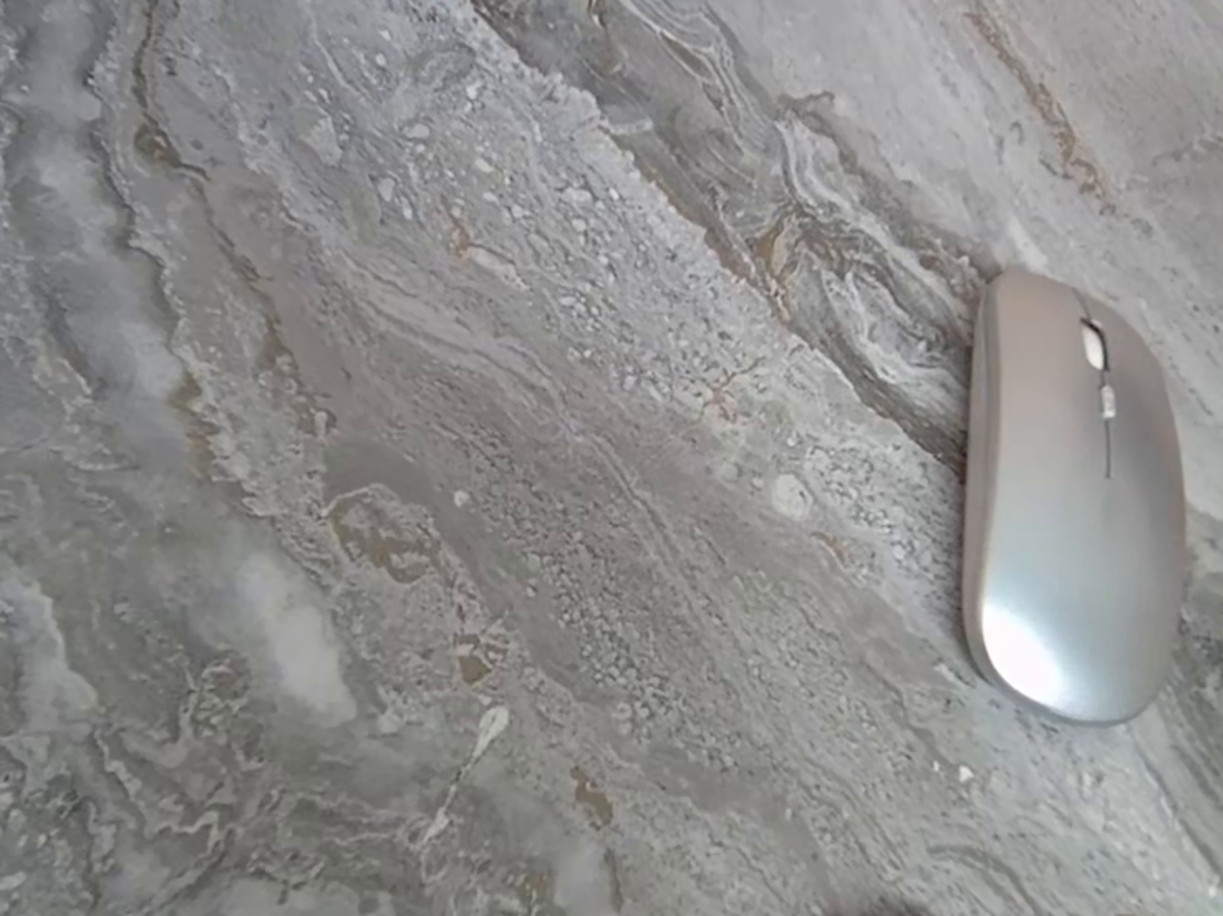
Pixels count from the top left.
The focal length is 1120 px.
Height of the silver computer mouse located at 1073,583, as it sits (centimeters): 2.5
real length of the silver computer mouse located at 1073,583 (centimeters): 10.2
